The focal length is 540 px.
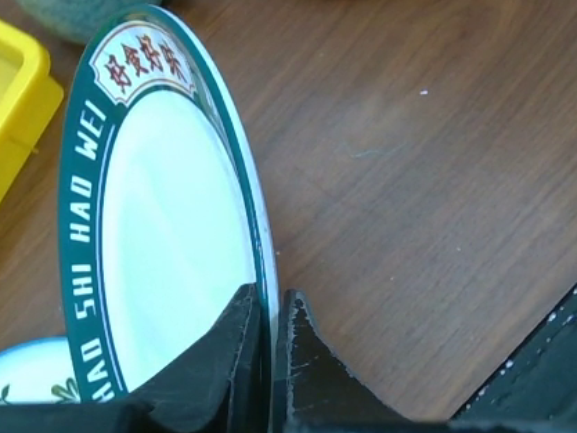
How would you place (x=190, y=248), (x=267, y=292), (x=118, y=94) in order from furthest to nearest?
(x=118, y=94) → (x=190, y=248) → (x=267, y=292)

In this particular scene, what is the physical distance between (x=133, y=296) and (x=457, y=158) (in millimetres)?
232

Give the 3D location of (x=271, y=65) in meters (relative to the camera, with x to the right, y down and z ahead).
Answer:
(-0.012, -0.109, 0.387)

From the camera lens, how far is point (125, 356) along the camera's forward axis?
0.262m

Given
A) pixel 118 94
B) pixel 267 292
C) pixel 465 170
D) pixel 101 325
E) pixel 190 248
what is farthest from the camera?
pixel 465 170

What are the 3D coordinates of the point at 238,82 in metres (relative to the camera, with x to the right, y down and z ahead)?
(-0.036, -0.097, 0.388)

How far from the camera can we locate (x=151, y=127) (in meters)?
0.224

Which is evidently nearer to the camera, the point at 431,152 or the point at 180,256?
the point at 180,256

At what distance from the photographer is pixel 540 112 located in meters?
0.366

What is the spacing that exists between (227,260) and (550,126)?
28.3 centimetres

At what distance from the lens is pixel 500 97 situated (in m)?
0.369

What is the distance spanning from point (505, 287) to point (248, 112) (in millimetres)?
213

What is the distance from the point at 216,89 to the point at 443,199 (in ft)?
0.827

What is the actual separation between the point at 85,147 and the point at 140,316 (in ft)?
0.279

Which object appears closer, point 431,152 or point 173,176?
point 173,176

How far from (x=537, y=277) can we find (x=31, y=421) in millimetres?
367

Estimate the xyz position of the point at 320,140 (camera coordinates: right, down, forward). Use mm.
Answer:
(22, -53, 377)

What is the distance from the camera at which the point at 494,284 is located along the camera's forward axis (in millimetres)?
354

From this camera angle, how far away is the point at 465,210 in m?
0.362

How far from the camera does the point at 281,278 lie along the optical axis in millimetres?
367

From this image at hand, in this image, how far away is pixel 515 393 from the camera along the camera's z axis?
0.341 meters

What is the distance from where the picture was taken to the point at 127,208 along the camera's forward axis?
0.830ft

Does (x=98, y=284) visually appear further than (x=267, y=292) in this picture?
Yes
